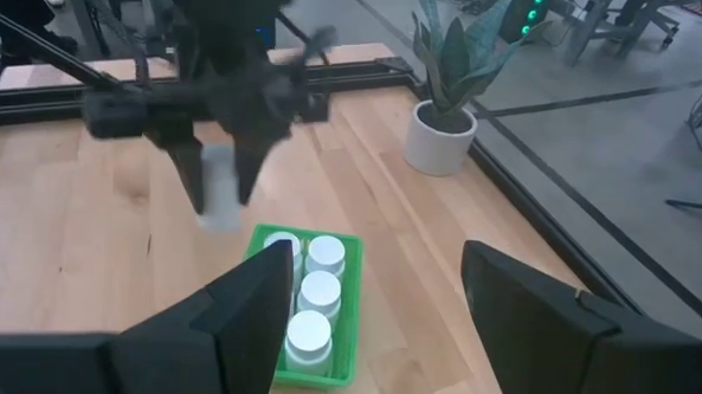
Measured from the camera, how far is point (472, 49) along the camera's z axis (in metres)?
0.509

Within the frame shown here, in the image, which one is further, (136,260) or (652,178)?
(652,178)

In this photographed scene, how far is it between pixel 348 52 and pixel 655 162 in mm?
2265

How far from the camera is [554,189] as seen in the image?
197.9cm

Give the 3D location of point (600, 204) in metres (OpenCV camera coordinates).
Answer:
(1.241, 0.036, 1.936)

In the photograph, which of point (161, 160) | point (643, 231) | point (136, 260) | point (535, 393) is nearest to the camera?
point (535, 393)

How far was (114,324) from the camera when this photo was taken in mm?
366

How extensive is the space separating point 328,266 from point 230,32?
212mm

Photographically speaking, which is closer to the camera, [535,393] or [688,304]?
[535,393]

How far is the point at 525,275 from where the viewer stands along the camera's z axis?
0.270 ft

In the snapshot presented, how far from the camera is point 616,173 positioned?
84.18 inches

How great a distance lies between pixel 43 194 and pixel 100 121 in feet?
1.108

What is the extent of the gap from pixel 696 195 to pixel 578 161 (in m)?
0.596

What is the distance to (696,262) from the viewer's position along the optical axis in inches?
68.21

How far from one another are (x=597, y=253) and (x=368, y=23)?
243.6 cm

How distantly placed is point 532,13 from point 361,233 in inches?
131.70

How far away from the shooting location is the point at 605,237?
1.778m

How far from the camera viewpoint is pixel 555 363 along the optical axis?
6.7 cm

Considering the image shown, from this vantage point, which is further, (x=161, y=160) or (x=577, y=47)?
(x=577, y=47)

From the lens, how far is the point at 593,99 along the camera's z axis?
271.5cm

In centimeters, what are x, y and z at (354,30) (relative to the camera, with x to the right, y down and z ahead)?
(2.5, -132.7, 306.6)

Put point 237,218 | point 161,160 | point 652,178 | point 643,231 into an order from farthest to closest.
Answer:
point 652,178
point 643,231
point 161,160
point 237,218

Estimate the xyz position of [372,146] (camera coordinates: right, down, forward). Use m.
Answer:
(0.033, -0.082, 0.621)
